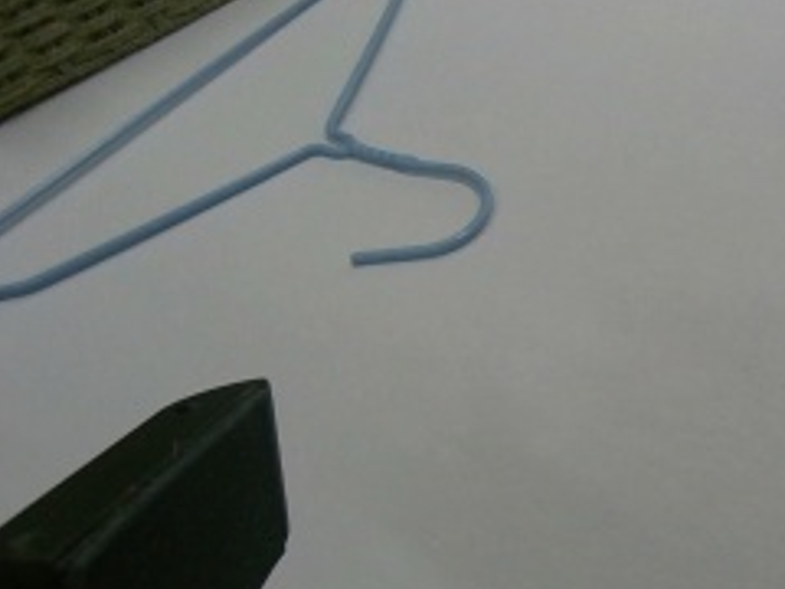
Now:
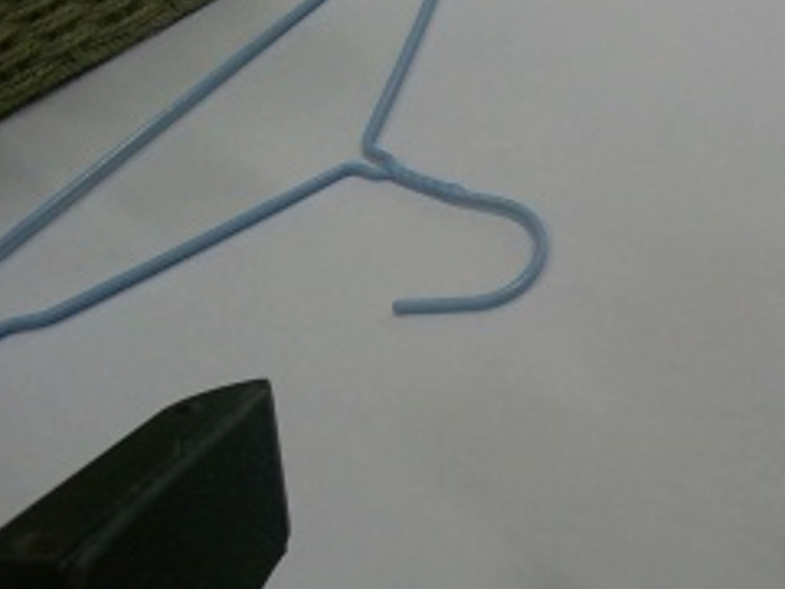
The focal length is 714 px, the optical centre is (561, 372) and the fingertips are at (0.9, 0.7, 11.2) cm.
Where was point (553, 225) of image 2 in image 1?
[499, 188]
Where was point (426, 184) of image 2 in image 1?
[383, 158]
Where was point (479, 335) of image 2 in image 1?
[429, 280]
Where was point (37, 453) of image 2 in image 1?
[22, 414]
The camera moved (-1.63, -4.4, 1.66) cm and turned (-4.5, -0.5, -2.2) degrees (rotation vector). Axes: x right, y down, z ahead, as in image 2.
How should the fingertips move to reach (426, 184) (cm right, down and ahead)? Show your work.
Same point in image 1: (383, 158)
Lens distortion: small
Without the rotation = (383, 158) rotated by (4.5, 0.5, 2.2) degrees = (394, 89)
Parallax in y = 89 − 184 = -95 px
Pixels from centre = 89 − 372 = -283 px
Depth = (focal length × move down − pixels from centre × move ahead) / parallax = (714 × (-4.4) − (-283) × 1.66) / (-95) = (-3141.6 − (-469.78)) / (-95) = -2671.82 / (-95) = 28.1 cm
Right of the camera = (x − centre x) × depth / focal length = (426 − 561) × 28.1 / 714 = -5.3 cm
Down from the camera = (y − centre y) × depth / focal length = (184 − 372) × 28.1 / 714 = -7.4 cm
Offset = (right, down, depth) − fingertips = (-5.3, -7.4, 28.1) − (0.9, 0.7, 11.2) = (-6.2, -8.1, 16.9) cm
Is that point where the fingertips would close? no
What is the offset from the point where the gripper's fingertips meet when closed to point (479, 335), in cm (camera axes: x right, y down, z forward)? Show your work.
Same point in image 1: (429, 280)
Lens distortion: small
Without the rotation = (429, 280) rotated by (4.5, 0.5, 2.2) degrees = (438, 218)
Parallax in y = 218 − 335 = -117 px
Pixels from centre = 218 − 372 = -154 px
Depth = (focal length × move down − pixels from centre × move ahead) / parallax = (714 × (-4.4) − (-154) × 1.66) / (-117) = (-3141.6 − (-255.64)) / (-117) = -2885.96 / (-117) = 24.7 cm
Right of the camera = (x − centre x) × depth / focal length = (479 − 561) × 24.7 / 714 = -2.8 cm
Down from the camera = (y − centre y) × depth / focal length = (335 − 372) × 24.7 / 714 = -1.3 cm
Offset = (right, down, depth) − fingertips = (-2.8, -1.3, 24.7) − (0.9, 0.7, 11.2) = (-3.7, -2.0, 13.5) cm
Is that point where the fingertips would close? no
